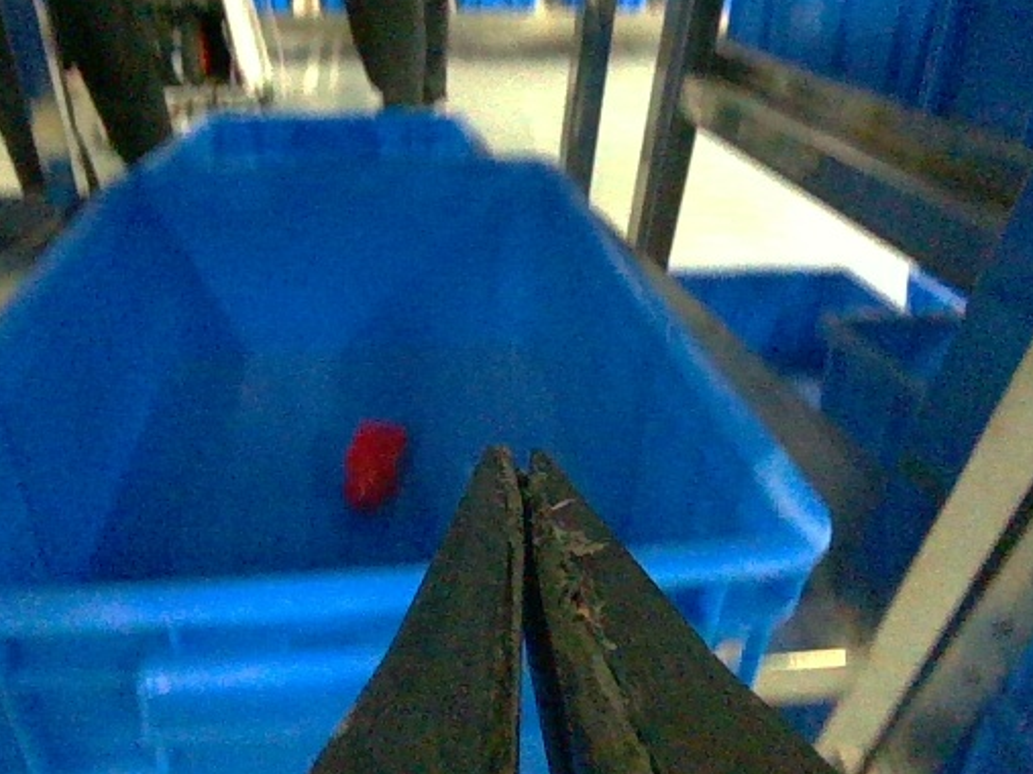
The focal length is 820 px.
What's the distance from my viewpoint to the red block?
a: 811 mm
b: 518 mm
Answer: b
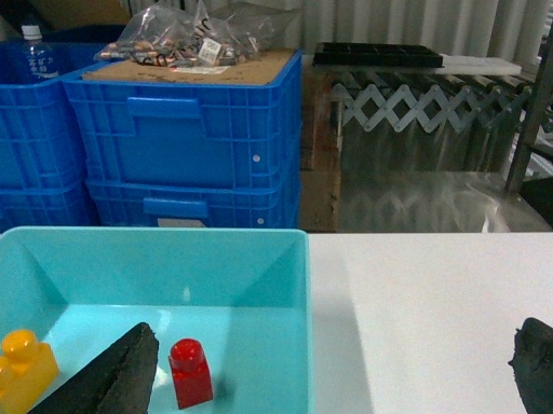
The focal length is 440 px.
What's the distance from my viewpoint to the red block?
a: 168 mm
b: 774 mm
c: 361 mm
d: 78 mm
Answer: c
